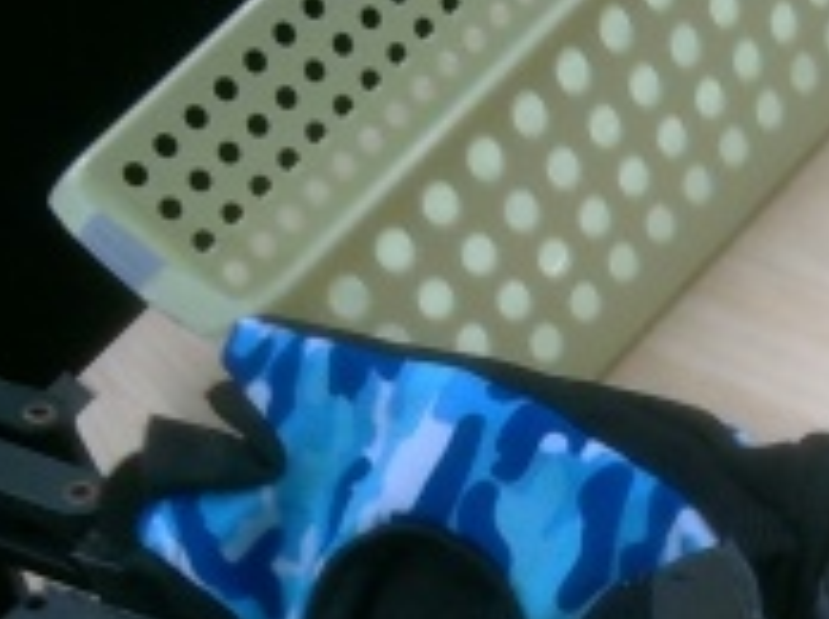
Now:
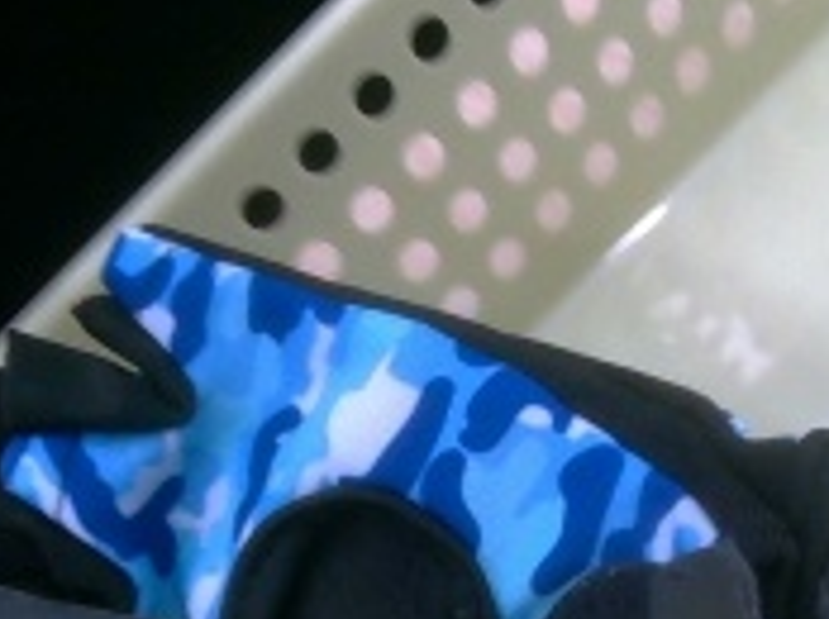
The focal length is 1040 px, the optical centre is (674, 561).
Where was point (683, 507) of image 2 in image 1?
moved
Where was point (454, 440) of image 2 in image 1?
moved
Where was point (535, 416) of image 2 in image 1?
moved
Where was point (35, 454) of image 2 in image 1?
moved
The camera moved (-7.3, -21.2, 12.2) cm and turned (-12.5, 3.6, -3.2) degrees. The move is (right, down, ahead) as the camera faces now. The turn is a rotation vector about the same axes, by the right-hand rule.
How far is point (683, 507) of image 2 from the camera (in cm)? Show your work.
Match in image 1: it moved, so can't triangulate
Estimated depth ≈ 9.8 cm
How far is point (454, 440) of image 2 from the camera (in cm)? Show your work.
Match in image 1: it moved, so can't triangulate
Estimated depth ≈ 10.4 cm
